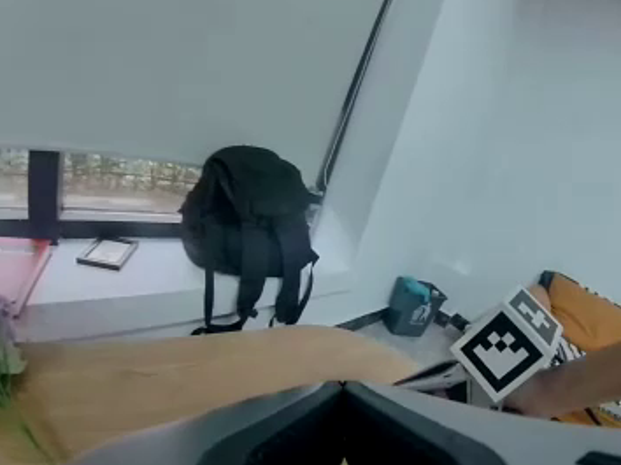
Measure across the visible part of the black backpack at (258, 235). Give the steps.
True size ≈ 35.0 cm
Edges: (184, 244), (308, 230)
Size in pixels = √((308 - 184)² + (244 - 230)²) = 125 px
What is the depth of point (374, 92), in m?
0.89
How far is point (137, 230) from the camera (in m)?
0.64
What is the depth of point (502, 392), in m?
0.18
